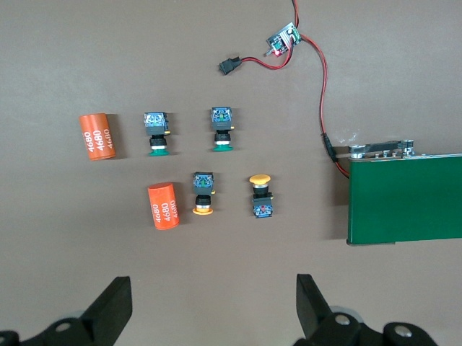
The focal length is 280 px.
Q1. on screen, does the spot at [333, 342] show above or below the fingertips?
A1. below

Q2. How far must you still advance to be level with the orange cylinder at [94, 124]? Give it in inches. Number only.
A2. 13.0

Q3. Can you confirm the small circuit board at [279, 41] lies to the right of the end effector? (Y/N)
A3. Y

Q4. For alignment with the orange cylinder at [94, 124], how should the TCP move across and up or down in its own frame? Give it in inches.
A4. left: 9.1, then up: 4.9

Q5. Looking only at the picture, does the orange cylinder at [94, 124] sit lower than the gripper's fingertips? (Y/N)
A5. N

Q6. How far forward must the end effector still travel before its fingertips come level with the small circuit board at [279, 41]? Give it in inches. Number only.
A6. 13.3

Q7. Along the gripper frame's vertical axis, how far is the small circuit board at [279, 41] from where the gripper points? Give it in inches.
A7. up: 10.4

